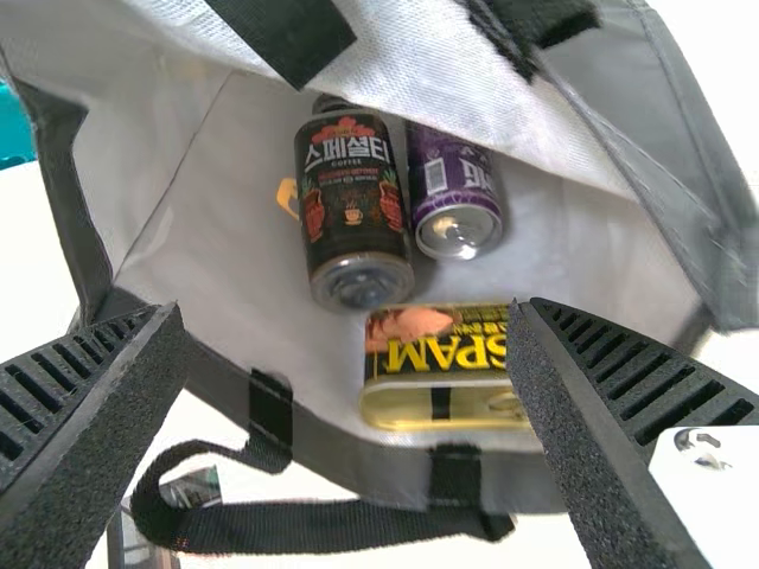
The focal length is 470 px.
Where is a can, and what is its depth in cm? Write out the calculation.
Position in the image: (457, 219)
Edge pixels: (410, 193), (496, 188)
Size in the image = sqrt((496 - 410)**2 + (193 - 188)**2) = 86 px
Physical size ~ 5.3 cm
Distance from the camera = focal length * physical size / size in the image = 470 * 5.3 / 86 = 29.0 cm
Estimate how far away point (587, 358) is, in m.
0.088
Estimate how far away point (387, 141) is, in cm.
30.4
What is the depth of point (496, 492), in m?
0.235
